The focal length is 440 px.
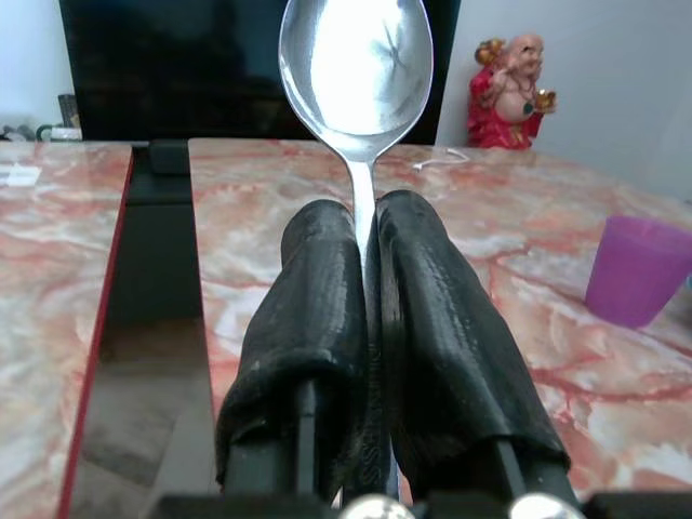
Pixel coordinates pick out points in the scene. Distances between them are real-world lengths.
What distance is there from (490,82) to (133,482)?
146.5cm

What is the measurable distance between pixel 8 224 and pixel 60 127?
38.88 inches

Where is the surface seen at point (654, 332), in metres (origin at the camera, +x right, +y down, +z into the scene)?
(0.260, 0.065, 0.365)

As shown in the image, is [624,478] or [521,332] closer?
[624,478]

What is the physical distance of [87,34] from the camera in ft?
3.375

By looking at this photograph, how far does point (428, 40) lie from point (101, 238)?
0.420 m

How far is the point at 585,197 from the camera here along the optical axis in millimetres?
740

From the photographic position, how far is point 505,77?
1.421 metres

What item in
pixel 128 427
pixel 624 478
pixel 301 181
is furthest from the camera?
pixel 128 427

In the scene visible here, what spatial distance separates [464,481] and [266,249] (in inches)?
14.79

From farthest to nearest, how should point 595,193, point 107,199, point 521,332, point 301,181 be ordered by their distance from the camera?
point 595,193 → point 301,181 → point 107,199 → point 521,332

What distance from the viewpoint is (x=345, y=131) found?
4.67 inches

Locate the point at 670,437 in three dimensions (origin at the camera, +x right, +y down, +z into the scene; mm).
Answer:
(195, 109, 261)

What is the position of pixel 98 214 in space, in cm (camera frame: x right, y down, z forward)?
(-27.8, -4.5, 49.1)

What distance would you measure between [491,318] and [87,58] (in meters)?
1.279

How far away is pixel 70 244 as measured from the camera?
419 millimetres

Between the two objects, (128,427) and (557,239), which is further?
(128,427)

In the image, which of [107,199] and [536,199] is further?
[536,199]

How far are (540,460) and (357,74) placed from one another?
0.100 m

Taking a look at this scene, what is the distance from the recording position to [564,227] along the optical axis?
586 millimetres

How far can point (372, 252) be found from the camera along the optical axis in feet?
0.307

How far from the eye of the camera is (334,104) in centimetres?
11.8

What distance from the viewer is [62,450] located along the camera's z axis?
22.1 centimetres
